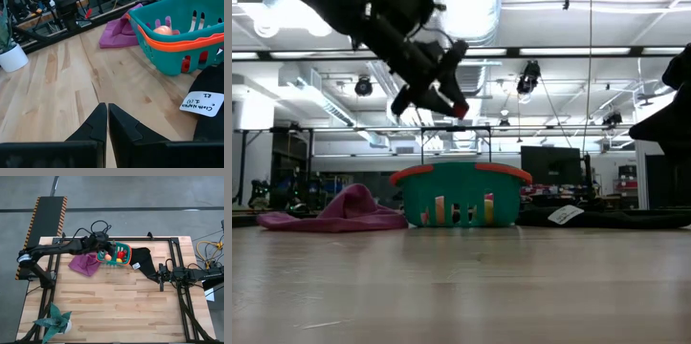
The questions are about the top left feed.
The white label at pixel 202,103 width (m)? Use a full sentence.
The physical width of the white label at pixel 202,103 comes out to 0.047 m.

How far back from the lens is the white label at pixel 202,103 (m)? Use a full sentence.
Along the camera's viewing axis, the white label at pixel 202,103 is 0.202 m out.

